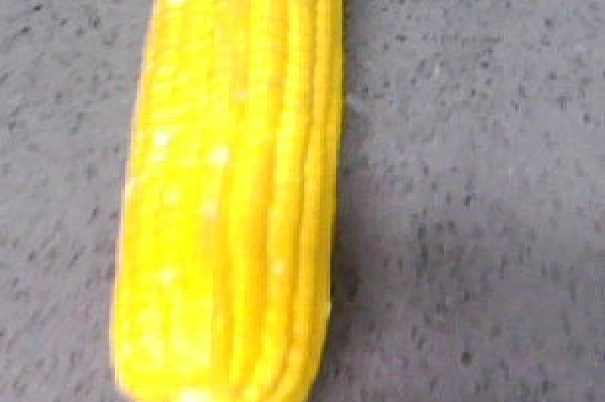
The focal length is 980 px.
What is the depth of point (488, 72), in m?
0.27
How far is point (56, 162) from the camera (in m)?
0.27
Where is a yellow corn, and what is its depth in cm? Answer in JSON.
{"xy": [221, 297], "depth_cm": 21.5}
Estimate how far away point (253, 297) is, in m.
0.22
